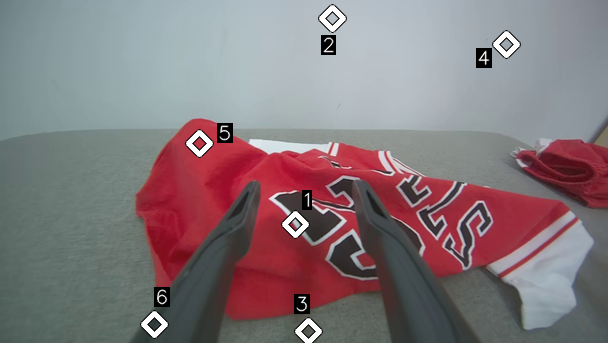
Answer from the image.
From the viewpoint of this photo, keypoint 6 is five centimetres away.
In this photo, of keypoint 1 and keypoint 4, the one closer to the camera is keypoint 1.
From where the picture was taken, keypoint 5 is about seventeen centimetres away.
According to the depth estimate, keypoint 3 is fourteen centimetres from the camera.
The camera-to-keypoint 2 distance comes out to forty-seven centimetres.
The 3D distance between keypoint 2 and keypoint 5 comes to forty-four centimetres.
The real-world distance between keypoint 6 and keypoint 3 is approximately twelve centimetres.
